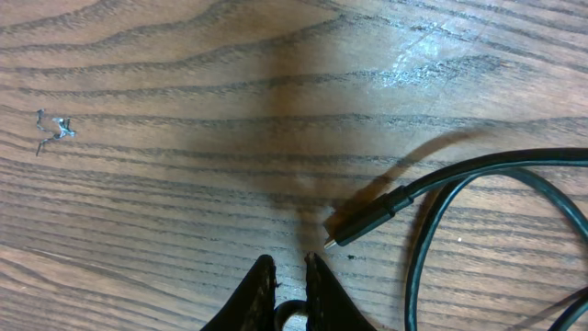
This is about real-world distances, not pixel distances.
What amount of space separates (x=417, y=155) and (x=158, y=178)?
97 mm

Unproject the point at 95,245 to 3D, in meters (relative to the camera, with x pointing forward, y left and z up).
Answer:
(0.126, 0.085, -0.034)

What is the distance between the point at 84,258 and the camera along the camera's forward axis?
5.03 inches

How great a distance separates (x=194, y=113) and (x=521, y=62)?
0.111m

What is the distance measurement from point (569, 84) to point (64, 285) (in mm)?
212

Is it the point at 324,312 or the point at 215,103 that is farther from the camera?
the point at 215,103

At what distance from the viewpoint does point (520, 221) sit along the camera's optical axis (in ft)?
0.358

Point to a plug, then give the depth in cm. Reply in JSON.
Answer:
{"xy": [354, 223], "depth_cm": 11.3}

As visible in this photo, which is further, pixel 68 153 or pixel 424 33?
pixel 68 153

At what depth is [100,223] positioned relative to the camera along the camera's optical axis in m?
0.123

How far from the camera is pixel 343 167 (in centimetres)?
10.9

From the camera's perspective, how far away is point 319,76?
3.98 inches

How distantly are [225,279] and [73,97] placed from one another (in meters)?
0.092

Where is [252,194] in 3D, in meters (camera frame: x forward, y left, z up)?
(0.114, 0.016, -0.011)

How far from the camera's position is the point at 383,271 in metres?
0.119

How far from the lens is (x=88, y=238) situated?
0.125 metres

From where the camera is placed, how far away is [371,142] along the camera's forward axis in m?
0.106

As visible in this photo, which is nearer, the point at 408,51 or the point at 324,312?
the point at 324,312
